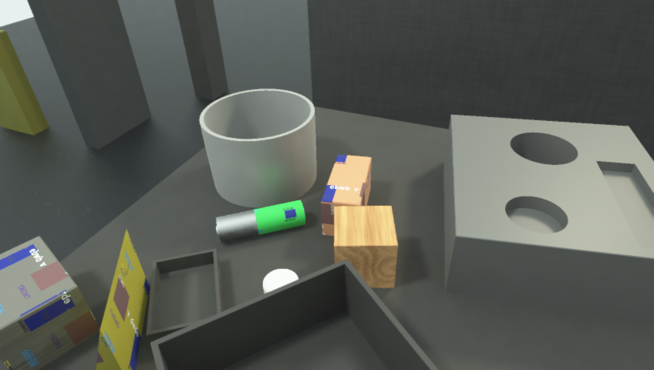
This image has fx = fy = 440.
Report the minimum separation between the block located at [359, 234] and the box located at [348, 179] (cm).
0.8

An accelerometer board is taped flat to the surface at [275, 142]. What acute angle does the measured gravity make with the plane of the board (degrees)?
0

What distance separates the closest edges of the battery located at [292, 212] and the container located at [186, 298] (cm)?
1.5

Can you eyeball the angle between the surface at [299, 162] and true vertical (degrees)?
1

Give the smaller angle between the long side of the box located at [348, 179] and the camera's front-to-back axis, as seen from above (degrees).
13

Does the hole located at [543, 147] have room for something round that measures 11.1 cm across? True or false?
False.

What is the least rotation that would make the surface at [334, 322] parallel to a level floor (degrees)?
0

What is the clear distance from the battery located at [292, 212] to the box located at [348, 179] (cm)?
1.5

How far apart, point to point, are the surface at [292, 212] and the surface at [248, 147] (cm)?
6.3

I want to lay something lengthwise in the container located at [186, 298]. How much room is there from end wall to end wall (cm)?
6.1

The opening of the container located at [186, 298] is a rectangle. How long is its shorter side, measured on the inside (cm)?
4.1

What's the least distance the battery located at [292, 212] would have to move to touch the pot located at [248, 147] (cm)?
1.8

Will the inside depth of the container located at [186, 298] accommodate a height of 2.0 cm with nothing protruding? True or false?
False.

